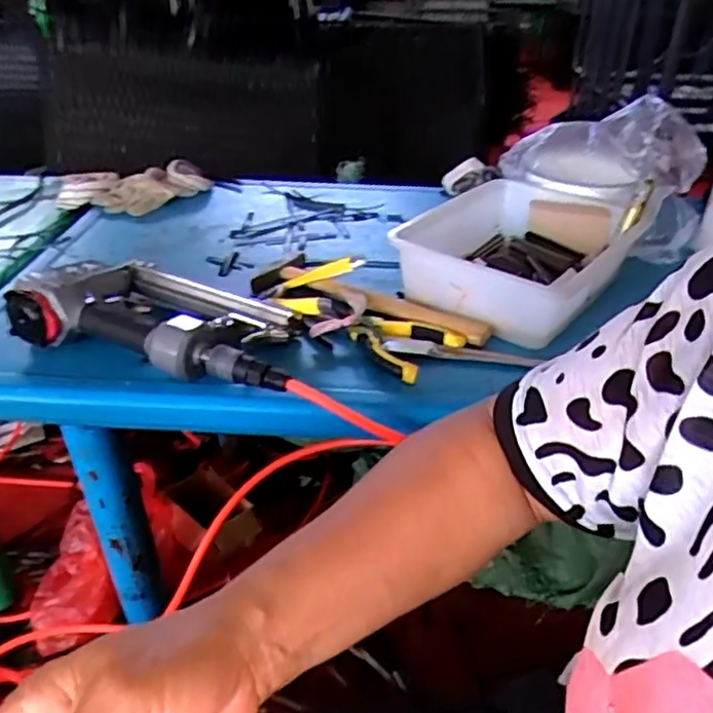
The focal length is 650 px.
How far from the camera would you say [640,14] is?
61.87 inches

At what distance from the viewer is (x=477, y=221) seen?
0.81 meters

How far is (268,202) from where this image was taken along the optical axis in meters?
0.99

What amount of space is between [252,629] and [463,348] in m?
0.41

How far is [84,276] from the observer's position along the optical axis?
63.6 centimetres

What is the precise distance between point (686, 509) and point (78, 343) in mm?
559

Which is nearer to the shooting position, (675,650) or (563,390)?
(675,650)

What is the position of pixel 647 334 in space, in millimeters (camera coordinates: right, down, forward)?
(122, -9, 270)

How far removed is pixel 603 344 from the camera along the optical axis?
0.985 ft

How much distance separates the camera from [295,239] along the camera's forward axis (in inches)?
34.17

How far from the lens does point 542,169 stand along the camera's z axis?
2.725 ft

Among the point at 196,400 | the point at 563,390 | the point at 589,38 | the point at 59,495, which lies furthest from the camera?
the point at 589,38

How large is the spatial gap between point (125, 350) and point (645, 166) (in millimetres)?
644

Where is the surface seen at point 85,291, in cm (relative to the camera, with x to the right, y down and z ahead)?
(-26.4, -6.4, 62.9)

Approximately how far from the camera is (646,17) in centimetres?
157.9

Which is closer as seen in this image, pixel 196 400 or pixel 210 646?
pixel 210 646

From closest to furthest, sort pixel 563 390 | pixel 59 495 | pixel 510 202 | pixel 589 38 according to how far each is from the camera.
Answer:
pixel 563 390 → pixel 510 202 → pixel 59 495 → pixel 589 38

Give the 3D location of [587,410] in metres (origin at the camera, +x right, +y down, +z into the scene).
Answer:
(0.103, 0.024, 0.288)

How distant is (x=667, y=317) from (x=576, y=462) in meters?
0.08

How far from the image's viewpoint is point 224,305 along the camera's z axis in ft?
2.13

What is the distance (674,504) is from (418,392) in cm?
33.3

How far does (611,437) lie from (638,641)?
8.4 cm

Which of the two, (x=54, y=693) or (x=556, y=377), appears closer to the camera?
(x=54, y=693)
